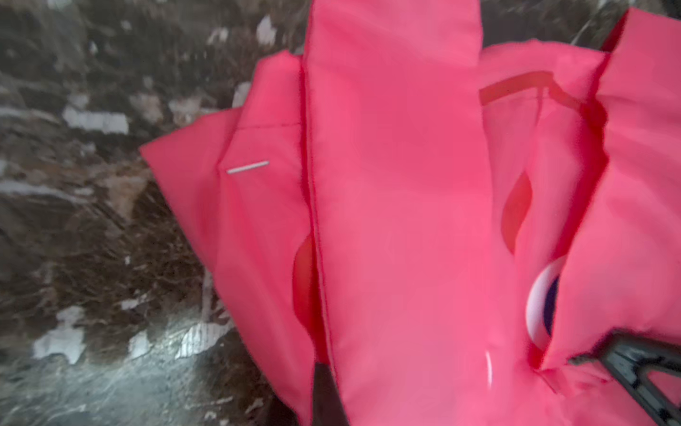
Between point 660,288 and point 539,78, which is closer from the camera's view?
point 539,78

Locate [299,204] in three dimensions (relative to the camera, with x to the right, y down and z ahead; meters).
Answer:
(-0.014, -0.003, 0.105)

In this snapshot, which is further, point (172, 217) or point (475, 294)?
point (475, 294)

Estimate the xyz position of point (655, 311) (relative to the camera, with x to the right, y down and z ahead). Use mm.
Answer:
(163, 47, 188)

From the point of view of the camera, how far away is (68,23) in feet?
0.280

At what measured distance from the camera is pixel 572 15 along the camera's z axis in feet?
0.730

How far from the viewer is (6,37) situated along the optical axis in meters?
0.079

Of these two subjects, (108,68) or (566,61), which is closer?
(108,68)

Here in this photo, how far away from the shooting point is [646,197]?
192 millimetres

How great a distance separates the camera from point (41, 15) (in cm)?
8.2

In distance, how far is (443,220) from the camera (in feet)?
0.412

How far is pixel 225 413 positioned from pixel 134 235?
8.1 cm

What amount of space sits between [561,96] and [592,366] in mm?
128

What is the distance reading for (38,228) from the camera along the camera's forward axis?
0.090m

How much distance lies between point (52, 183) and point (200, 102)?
0.169ft

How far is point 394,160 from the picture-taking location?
117 mm

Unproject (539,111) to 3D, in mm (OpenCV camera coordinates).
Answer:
(99, -49, 171)

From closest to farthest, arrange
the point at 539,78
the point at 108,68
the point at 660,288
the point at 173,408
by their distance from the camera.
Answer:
the point at 108,68 < the point at 173,408 < the point at 539,78 < the point at 660,288

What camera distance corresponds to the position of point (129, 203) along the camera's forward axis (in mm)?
102

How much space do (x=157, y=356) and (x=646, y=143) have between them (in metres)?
0.257

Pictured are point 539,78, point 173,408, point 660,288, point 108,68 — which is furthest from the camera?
point 660,288

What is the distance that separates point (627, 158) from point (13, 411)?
0.287 m

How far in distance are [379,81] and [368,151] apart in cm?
2.5
